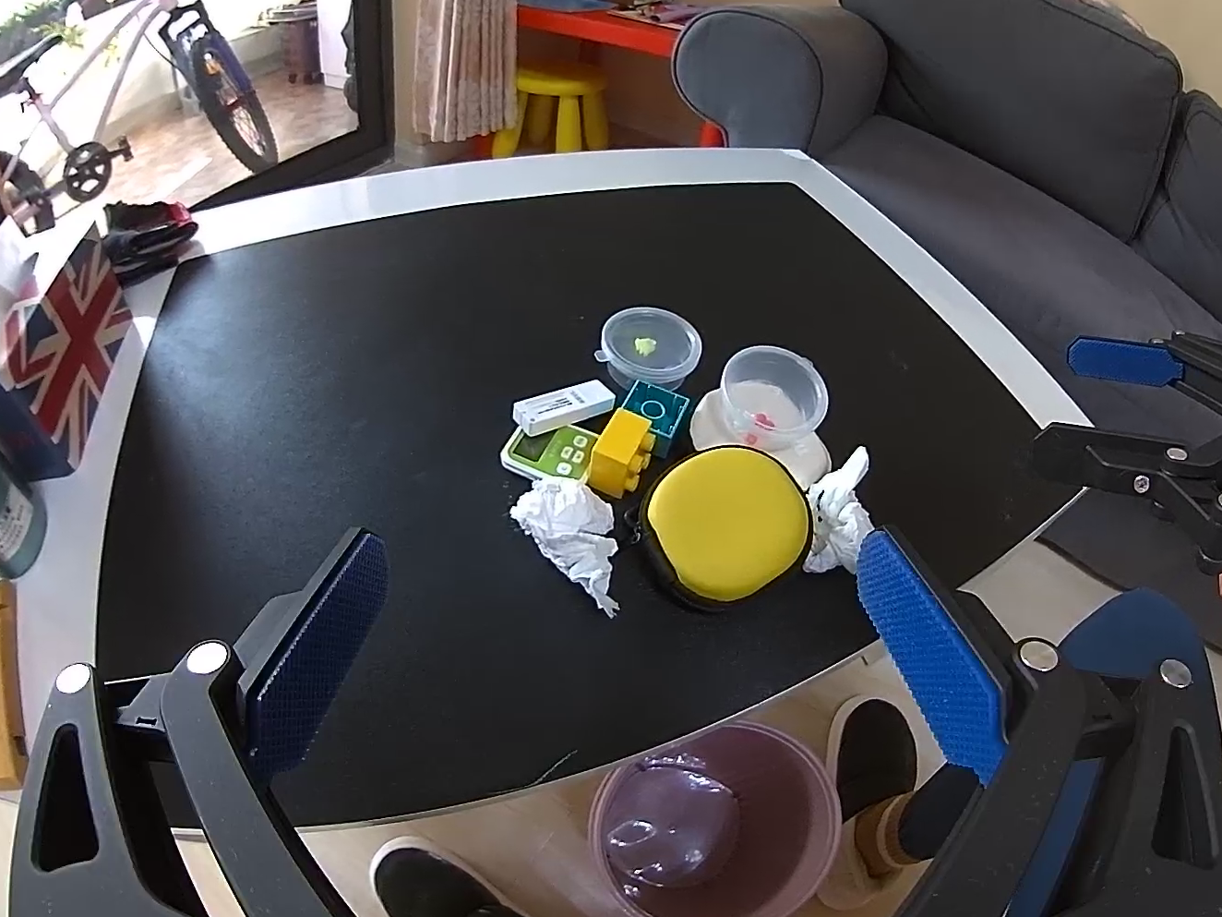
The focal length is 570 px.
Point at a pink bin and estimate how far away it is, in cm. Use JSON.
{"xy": [715, 829], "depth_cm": 47.5}
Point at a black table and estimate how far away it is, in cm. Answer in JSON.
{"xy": [360, 344], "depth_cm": 34.1}
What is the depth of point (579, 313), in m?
0.387
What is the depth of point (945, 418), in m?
0.356
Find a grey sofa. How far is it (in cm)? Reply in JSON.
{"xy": [1034, 104], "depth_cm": 80.1}
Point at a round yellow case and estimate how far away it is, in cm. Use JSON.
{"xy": [731, 524], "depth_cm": 24.1}
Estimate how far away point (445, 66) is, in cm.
117.1
